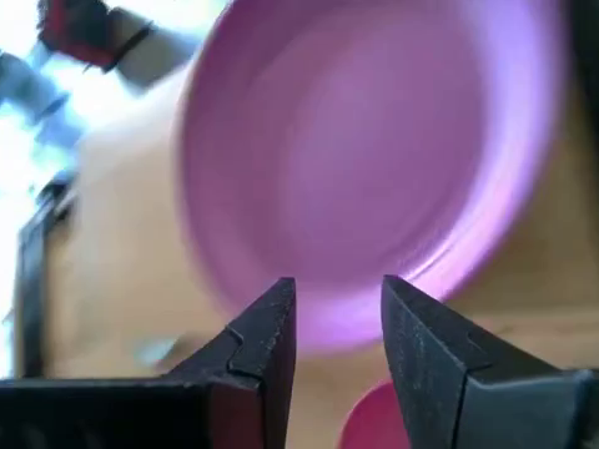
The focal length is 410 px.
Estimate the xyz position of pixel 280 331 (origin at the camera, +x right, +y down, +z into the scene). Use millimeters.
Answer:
(-3, 19, 73)

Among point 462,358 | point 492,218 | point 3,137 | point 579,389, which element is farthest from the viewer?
point 3,137

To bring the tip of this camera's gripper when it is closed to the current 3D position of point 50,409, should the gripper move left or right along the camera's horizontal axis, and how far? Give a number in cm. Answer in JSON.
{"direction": "left", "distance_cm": 3.2}

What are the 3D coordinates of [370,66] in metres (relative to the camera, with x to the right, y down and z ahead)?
(0.034, -0.075, 0.193)

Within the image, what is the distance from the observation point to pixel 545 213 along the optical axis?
28.6 centimetres

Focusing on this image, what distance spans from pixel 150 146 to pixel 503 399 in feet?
1.019

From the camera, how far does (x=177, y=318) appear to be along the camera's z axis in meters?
0.282

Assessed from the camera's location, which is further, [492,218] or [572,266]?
[572,266]

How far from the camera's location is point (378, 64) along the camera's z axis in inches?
7.48

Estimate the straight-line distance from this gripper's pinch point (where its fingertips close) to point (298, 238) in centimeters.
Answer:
8.6

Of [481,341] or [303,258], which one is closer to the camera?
[481,341]

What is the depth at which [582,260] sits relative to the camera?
0.271 metres

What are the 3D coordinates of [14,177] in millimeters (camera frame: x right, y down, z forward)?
(-1902, -312, 2679)

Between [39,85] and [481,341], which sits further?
[39,85]

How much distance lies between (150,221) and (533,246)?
11.14 inches

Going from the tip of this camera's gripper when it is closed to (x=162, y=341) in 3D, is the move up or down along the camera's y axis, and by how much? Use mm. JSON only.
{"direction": "down", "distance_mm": 66}

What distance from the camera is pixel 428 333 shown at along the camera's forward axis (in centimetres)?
7.2

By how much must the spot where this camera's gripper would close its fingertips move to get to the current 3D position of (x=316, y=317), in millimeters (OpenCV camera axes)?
(-4, 19, 55)

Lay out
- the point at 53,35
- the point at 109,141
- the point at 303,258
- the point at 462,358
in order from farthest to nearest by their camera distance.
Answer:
the point at 53,35 > the point at 109,141 > the point at 303,258 > the point at 462,358

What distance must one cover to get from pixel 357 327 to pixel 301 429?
287mm

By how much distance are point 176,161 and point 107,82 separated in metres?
2.493

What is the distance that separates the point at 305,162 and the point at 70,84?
2.942 meters

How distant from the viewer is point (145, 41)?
2.160 metres

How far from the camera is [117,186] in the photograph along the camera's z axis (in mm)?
338

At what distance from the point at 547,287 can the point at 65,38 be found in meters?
2.682

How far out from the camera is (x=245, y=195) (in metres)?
0.220

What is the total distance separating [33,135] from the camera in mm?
2811
